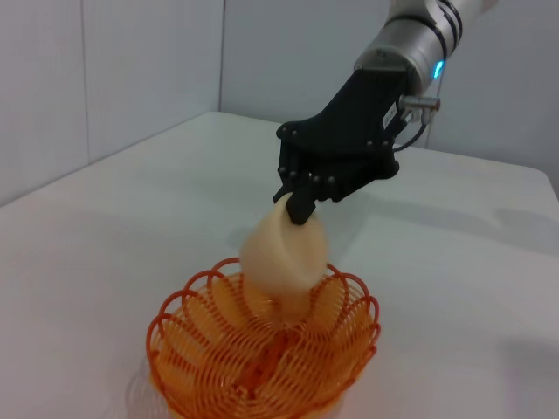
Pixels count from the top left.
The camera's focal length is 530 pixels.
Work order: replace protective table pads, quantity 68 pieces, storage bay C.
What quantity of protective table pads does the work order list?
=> The work order lists 68 pieces.
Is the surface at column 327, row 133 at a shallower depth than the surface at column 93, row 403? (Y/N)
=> N
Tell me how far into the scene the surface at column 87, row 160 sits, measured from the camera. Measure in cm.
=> 65.5
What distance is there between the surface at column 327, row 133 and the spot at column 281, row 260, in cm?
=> 11.1
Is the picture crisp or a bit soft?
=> A bit soft and blurry
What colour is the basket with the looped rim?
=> Orange
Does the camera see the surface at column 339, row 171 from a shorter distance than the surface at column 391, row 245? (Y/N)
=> Y
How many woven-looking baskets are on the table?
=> There is one basket.
